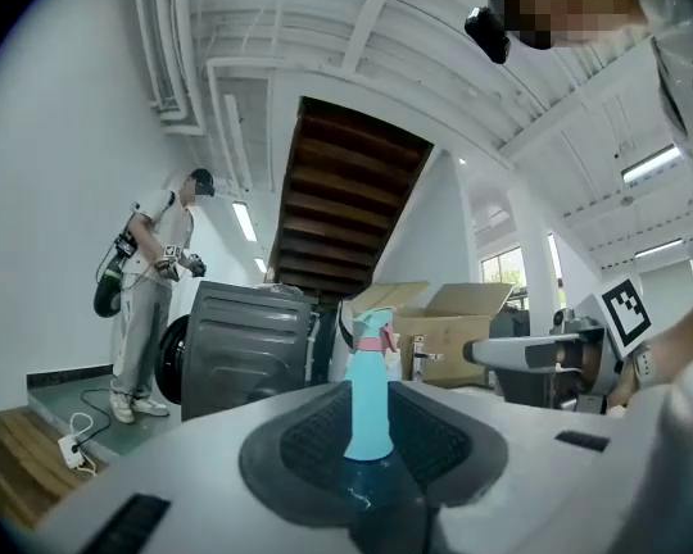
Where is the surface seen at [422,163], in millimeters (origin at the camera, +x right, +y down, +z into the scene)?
(727, -1139, 1681)

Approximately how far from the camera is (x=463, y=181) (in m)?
1.39

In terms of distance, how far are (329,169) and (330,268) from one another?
118.1cm

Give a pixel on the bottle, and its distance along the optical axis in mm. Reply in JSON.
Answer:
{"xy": [370, 405], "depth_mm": 196}

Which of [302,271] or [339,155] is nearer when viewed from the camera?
[339,155]

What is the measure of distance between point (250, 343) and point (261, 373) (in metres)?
0.13

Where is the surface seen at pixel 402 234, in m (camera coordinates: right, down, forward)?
(0.657, -0.520, 2.218)

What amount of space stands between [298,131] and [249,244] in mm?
3078

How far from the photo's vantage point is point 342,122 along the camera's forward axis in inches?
57.73

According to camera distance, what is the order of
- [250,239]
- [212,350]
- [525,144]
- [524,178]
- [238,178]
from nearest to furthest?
[212,350], [525,144], [524,178], [238,178], [250,239]

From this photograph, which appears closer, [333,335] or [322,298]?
[333,335]

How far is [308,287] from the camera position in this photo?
258.8cm

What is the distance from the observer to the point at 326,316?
2165 mm

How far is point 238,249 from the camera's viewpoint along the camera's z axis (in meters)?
3.93

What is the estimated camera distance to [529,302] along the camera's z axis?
4.162 ft

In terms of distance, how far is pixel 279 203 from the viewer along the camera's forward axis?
269.8 centimetres

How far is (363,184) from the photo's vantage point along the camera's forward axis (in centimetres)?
190.4

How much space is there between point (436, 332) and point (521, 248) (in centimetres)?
161.5
